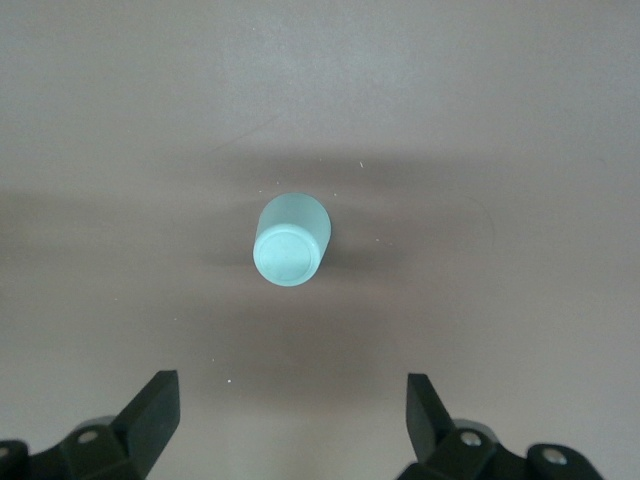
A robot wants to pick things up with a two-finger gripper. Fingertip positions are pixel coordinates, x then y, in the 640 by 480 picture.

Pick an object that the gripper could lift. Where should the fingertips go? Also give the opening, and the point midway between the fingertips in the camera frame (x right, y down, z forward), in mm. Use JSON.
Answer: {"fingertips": [[247, 227], [332, 250]], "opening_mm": 80, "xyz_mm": [-29, -2, 350]}

